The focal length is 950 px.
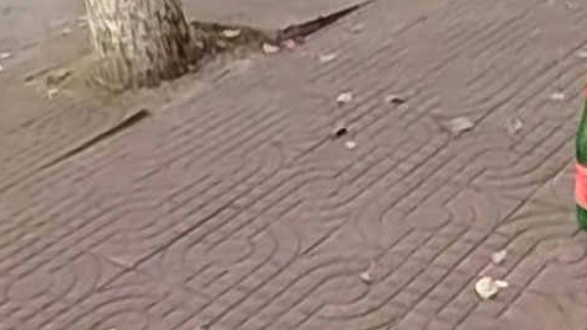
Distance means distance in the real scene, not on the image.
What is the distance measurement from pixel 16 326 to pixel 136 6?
147.0 cm

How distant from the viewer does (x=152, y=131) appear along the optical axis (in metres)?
2.356

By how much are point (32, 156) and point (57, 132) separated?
9.3cm

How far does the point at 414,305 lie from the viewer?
152.0 cm

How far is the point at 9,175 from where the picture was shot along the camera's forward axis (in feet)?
7.392

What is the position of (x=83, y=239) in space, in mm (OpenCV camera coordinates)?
(-411, 146, 1865)

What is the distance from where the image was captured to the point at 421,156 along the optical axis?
2.046m

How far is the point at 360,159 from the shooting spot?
208.5cm

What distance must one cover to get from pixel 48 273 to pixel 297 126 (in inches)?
30.35

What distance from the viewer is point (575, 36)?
2682 millimetres

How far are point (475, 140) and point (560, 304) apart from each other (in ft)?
2.206

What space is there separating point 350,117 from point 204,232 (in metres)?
0.621

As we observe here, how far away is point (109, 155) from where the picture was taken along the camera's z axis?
7.353ft

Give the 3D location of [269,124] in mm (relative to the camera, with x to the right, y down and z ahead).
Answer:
(-60, -100, 2367)

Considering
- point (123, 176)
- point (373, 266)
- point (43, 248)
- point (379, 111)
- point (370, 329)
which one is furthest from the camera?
point (379, 111)

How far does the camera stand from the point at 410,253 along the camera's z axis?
66.52 inches

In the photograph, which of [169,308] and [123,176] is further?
[123,176]

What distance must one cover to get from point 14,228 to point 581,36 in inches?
65.01

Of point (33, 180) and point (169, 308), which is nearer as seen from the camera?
point (169, 308)

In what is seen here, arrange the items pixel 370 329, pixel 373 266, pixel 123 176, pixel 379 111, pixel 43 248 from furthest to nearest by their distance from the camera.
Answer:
pixel 379 111 → pixel 123 176 → pixel 43 248 → pixel 373 266 → pixel 370 329

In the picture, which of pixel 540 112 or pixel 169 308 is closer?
pixel 169 308

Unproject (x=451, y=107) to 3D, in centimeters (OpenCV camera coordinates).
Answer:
(38.2, -13.9, 229.1)

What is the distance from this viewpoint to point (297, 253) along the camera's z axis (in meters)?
1.714
